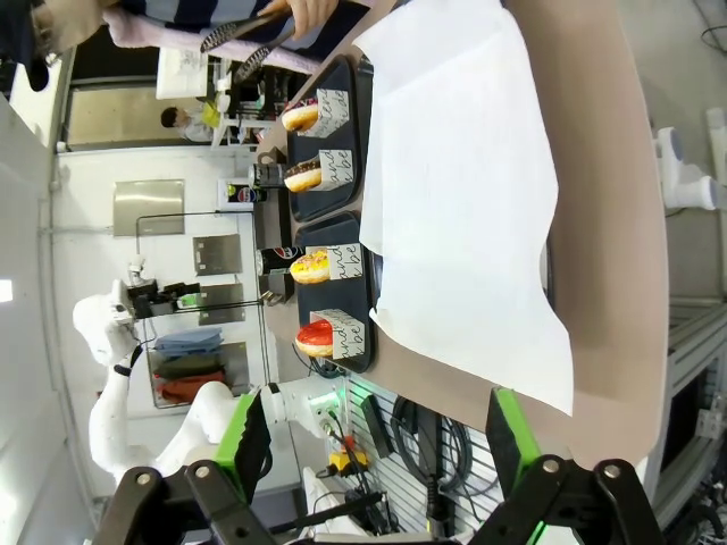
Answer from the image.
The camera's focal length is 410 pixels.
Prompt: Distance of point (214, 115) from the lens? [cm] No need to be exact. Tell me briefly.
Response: From the lens, point (214, 115) is about 309 cm away.

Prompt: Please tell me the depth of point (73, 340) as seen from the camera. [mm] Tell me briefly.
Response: Point (73, 340) appears at a camera distance of 3178 mm.

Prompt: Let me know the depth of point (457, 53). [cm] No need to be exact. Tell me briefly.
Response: Measured from the camera, point (457, 53) is 38 cm away.

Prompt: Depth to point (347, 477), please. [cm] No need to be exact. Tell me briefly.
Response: The depth of point (347, 477) is 107 cm.

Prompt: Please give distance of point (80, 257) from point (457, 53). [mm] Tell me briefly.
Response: Point (80, 257) and point (457, 53) are 4025 mm apart.

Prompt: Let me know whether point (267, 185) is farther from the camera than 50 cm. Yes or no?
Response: Yes.

